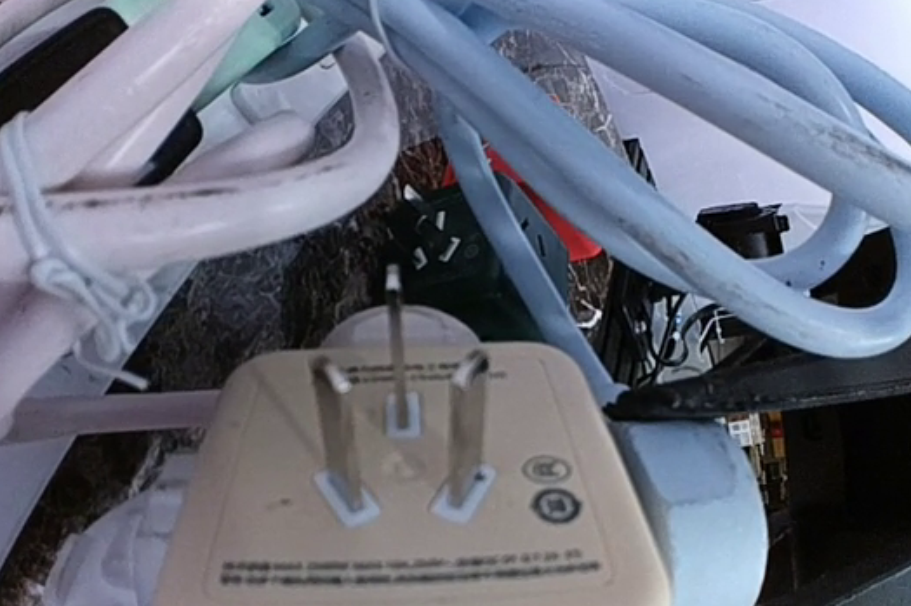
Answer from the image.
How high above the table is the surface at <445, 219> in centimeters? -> 3.2
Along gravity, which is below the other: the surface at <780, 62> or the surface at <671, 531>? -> surface at <671, 531>
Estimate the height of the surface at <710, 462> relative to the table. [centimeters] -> 13.2
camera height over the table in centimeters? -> 14.6
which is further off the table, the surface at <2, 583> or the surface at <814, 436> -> surface at <814, 436>
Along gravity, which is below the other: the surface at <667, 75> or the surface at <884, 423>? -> surface at <667, 75>
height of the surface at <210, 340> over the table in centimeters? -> 0.0
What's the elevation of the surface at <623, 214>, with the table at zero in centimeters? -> 12.7
